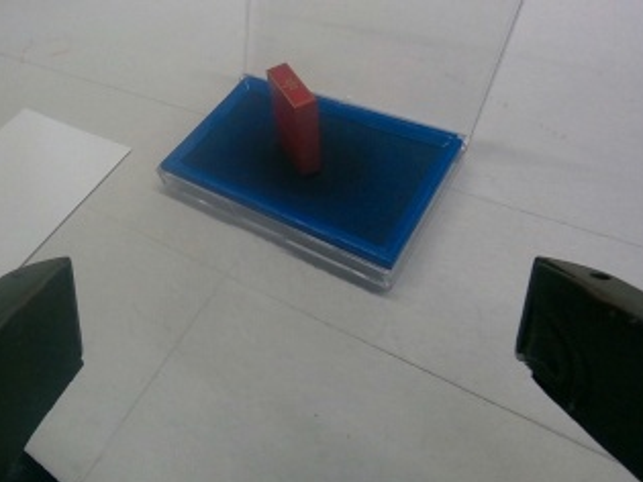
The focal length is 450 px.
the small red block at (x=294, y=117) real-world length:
5.0 cm
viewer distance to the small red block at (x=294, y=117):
19.2 cm
